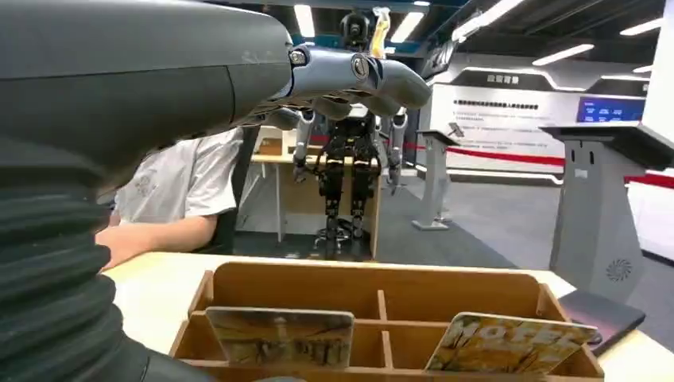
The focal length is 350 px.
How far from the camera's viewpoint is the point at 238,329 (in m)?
0.136

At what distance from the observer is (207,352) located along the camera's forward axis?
0.607 feet

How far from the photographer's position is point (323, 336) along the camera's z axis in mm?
139

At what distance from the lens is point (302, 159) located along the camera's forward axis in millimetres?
2133

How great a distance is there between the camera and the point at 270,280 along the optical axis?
0.202 m

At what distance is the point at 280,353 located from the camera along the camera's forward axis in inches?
5.91

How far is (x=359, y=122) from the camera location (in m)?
2.119

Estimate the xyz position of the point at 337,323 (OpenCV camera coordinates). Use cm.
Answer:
(0.0, 5.0, 13.2)

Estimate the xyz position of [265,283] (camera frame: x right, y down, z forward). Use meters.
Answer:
(-0.042, 0.053, 0.203)

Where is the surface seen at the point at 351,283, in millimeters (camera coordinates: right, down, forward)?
(9, 53, 204)

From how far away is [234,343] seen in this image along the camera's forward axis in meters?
0.144

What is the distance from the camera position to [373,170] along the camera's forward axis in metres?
2.160
